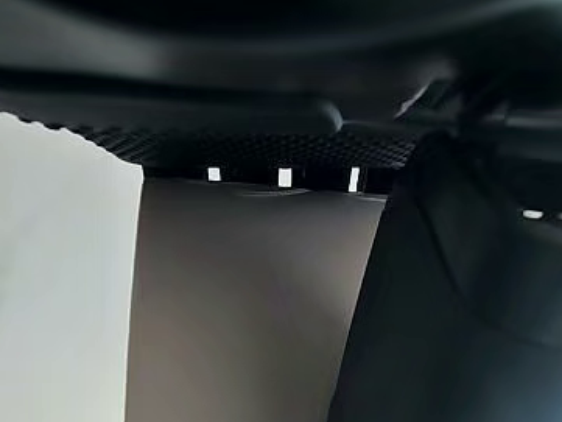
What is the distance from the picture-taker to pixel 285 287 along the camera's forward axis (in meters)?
0.094

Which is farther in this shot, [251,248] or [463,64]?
[251,248]

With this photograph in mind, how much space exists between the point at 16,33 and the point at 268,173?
0.050m

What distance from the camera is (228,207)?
99 millimetres

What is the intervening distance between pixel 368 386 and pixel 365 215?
0.131ft

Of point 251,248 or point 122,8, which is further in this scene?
point 251,248

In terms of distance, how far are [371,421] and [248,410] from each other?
0.032 meters

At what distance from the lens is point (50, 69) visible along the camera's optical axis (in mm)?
55

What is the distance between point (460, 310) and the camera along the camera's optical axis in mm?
54

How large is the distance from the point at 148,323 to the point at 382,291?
51 millimetres

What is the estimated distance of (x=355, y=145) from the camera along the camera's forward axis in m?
0.074

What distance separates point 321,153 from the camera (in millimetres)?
79

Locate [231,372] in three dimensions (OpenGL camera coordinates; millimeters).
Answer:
(-10, -32, -91)

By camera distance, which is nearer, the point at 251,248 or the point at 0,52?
the point at 0,52

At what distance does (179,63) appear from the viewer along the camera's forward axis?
0.052 metres

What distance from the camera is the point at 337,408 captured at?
0.076m

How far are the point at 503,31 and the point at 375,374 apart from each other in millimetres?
46

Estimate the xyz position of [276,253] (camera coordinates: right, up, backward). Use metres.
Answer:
(-0.001, -0.009, -0.096)

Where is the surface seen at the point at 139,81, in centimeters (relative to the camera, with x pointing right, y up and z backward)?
(-1.6, 1.4, -5.5)

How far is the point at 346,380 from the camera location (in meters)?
0.074
